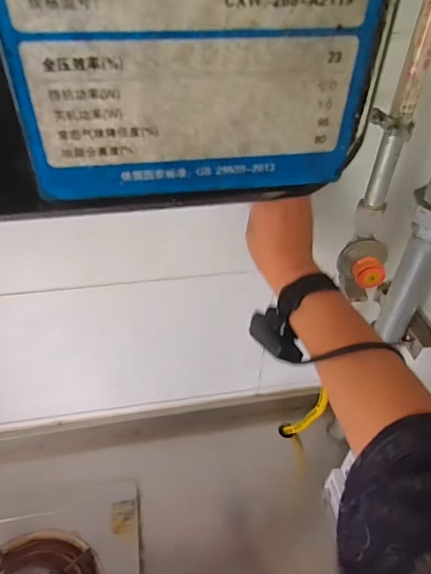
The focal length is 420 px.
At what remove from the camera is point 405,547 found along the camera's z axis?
0.26 m

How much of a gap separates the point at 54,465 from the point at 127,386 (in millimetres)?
197

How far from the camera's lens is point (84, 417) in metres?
0.80

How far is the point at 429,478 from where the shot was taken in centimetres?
28.1

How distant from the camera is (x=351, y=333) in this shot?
0.41 meters

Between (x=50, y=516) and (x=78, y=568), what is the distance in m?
0.17

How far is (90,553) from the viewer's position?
64.1cm

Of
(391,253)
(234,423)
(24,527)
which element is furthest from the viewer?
(234,423)

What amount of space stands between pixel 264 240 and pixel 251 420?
54.5 centimetres

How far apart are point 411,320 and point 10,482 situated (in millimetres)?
752

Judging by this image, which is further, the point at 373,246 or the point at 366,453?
the point at 373,246

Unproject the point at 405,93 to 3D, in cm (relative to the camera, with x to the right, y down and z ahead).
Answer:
(17.6, -18.0, 38.8)

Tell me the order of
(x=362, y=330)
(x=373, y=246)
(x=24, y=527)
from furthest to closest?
(x=24, y=527) > (x=373, y=246) > (x=362, y=330)

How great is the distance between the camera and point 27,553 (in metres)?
0.66

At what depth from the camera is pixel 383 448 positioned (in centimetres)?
31.7

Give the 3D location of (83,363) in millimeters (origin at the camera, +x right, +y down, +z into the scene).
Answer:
(-250, 144, 791)

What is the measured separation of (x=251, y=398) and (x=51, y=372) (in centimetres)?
38.6

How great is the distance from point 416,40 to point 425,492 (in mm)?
362

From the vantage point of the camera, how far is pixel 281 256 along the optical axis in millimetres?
441

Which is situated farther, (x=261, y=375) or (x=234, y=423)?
(x=234, y=423)

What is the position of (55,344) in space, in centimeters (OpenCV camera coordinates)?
(-29.5, 10.7, 77.1)

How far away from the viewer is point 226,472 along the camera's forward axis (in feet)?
3.05

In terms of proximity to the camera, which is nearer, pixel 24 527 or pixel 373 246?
pixel 373 246
